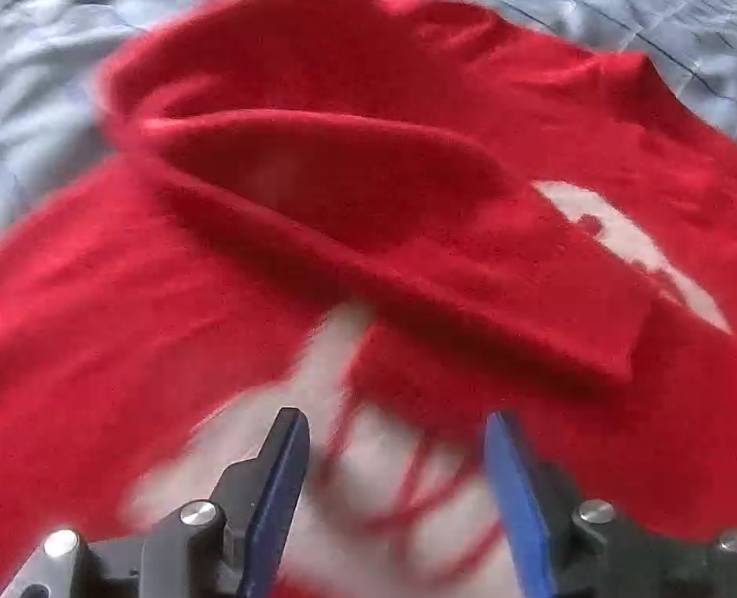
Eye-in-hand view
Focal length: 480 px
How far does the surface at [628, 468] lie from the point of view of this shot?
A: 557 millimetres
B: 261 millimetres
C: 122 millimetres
C: 122 millimetres
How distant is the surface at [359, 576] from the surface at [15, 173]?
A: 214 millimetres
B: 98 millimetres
A: 214 millimetres
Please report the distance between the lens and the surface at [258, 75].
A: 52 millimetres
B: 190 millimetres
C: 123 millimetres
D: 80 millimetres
B: 190 millimetres
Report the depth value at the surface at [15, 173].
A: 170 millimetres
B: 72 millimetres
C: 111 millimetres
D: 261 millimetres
A: 170 millimetres
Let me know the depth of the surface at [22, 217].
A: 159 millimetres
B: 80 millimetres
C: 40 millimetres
A: 159 millimetres
